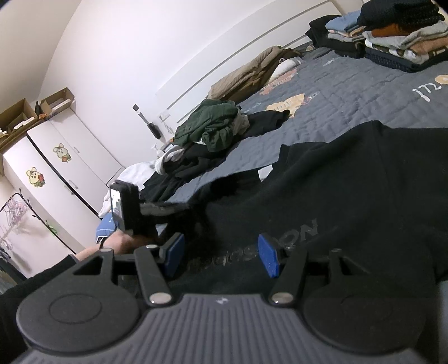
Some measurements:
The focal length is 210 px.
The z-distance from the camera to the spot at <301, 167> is 0.3 m.
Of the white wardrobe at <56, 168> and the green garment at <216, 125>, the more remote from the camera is the white wardrobe.
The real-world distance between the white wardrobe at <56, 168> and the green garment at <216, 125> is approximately 2.0 m.
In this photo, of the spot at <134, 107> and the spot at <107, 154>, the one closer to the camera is the spot at <134, 107>.
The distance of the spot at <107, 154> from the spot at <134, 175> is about 1.4 m.
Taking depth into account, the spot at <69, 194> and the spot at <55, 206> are 0.2 m apart.
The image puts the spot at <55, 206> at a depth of 1.6 m.
